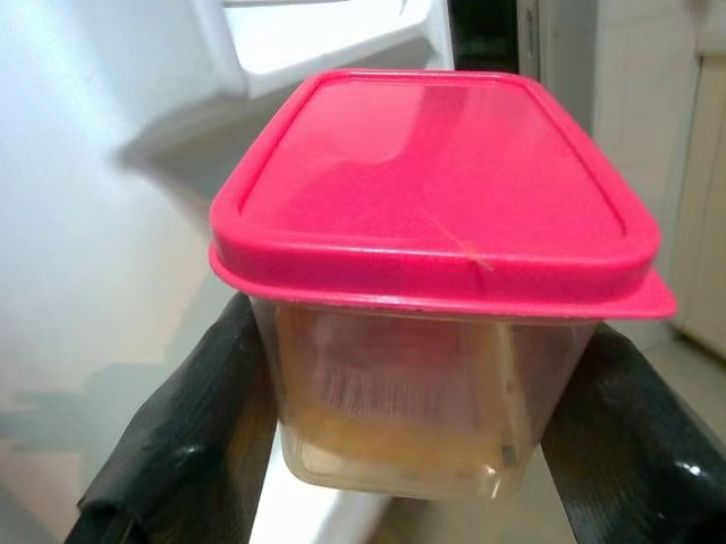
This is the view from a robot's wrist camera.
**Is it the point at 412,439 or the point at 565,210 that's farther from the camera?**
The point at 412,439.

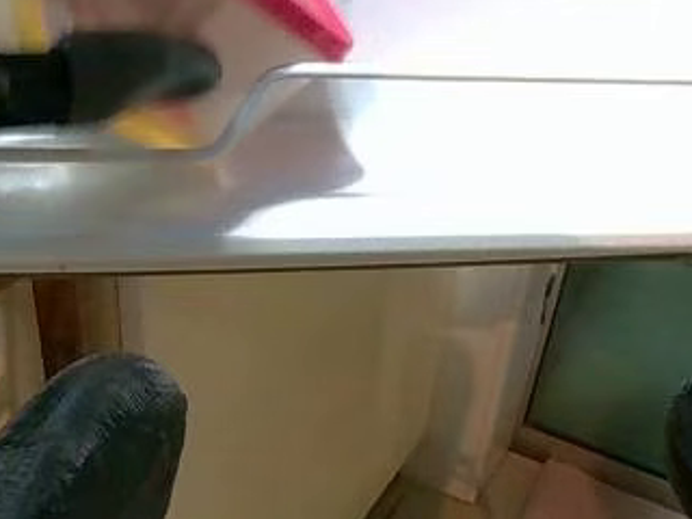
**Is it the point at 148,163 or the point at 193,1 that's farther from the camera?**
The point at 148,163.

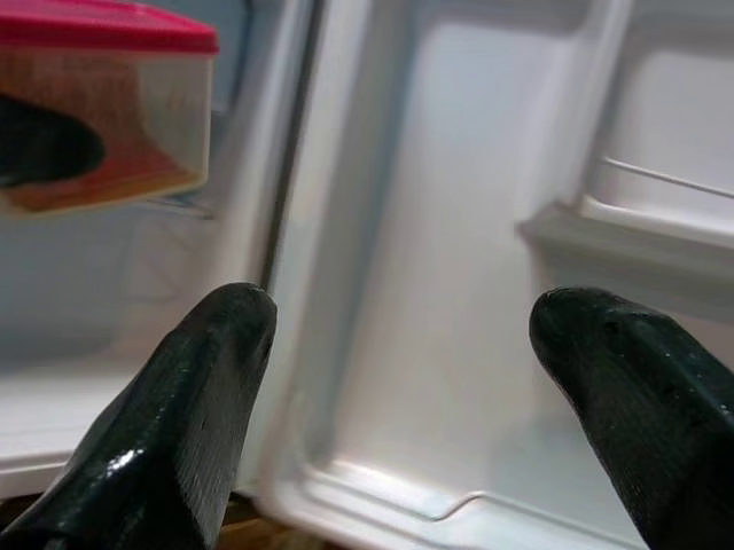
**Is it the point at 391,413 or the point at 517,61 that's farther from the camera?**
The point at 391,413.

